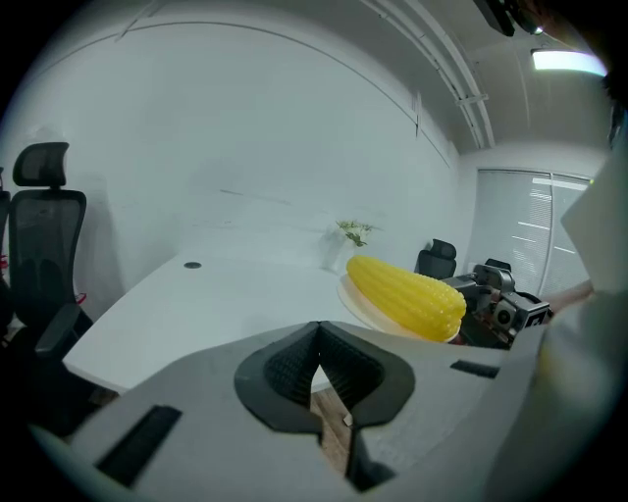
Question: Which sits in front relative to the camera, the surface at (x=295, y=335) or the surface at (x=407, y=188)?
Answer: The nearer one is the surface at (x=295, y=335).

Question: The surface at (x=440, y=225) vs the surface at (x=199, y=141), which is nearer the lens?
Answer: The surface at (x=199, y=141).

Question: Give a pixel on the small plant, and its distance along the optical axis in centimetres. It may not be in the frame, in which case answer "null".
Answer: (x=354, y=230), 74.4 cm

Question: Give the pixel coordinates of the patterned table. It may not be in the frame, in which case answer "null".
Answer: null

